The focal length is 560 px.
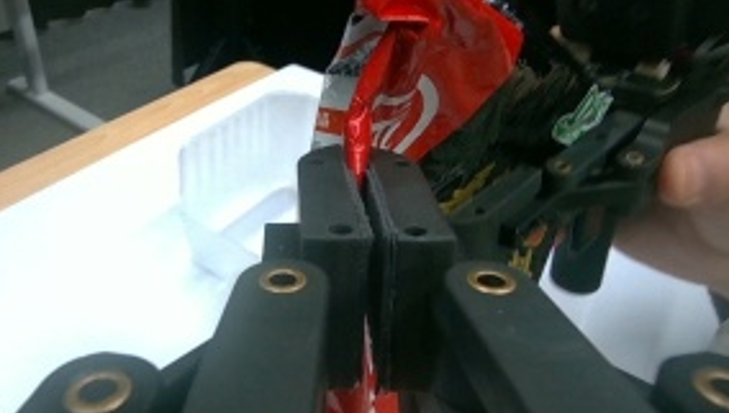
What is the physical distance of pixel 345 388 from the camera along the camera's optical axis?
3.75 inches

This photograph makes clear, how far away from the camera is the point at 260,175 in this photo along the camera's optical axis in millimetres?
472

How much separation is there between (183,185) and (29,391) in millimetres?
161

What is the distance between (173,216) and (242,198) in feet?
0.193

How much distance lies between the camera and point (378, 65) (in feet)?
0.394

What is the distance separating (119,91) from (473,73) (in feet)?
6.731

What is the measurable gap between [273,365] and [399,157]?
66mm

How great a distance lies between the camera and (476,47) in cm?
12.0

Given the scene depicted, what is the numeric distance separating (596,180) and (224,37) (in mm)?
1584

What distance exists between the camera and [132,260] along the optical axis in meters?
0.405

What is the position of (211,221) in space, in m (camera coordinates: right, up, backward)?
(-0.122, -0.012, -0.436)

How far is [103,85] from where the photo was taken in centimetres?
194.6

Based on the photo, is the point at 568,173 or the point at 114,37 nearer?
the point at 568,173

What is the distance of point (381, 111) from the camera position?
0.428 ft

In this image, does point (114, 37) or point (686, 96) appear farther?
point (114, 37)

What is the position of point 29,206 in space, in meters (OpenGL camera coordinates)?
(-0.276, 0.000, -0.434)

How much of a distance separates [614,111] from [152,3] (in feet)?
9.364

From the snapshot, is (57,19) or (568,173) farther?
(57,19)

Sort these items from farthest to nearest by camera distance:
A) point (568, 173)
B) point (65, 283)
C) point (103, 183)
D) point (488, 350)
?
point (103, 183) > point (65, 283) > point (568, 173) > point (488, 350)

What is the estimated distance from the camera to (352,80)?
0.409 feet

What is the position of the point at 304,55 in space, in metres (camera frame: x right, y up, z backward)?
(-0.165, 0.407, -1.491)

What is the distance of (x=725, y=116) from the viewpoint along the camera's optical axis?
22.0cm

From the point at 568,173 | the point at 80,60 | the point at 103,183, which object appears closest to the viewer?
the point at 568,173
